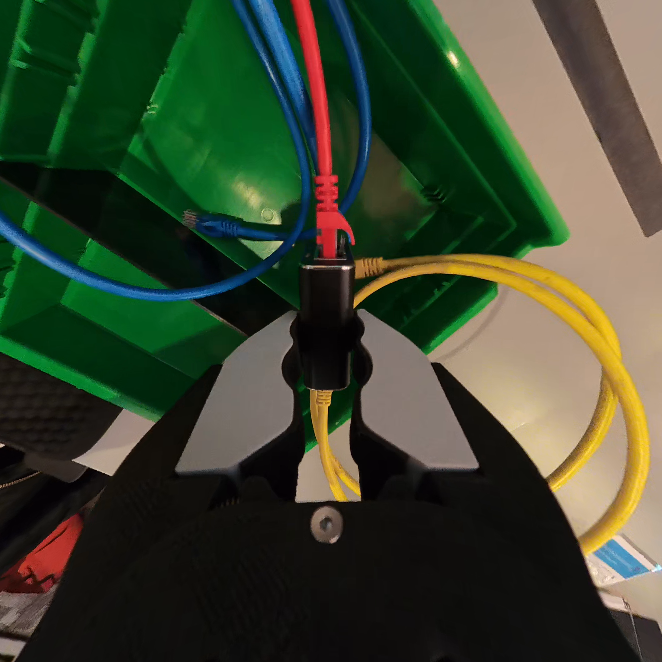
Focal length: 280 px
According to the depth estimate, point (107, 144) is seventeen centimetres from the camera.
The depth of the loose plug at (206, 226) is nineteen centimetres.
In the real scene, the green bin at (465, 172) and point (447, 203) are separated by five centimetres, point to point.
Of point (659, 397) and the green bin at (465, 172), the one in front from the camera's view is the green bin at (465, 172).
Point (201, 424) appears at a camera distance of seven centimetres.
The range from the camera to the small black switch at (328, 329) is twelve centimetres.
